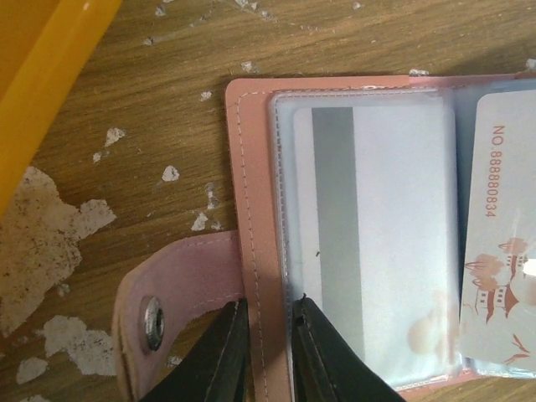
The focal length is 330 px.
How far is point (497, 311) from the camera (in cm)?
9.9
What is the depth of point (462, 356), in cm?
10.7
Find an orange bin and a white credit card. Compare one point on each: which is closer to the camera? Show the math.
Orange bin: pixel (51, 50), depth ≈ 5.8 cm
White credit card: pixel (497, 334), depth ≈ 10.0 cm
Comparison: 5.8 < 10.0
Closer to the camera: orange bin
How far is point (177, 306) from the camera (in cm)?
8.9
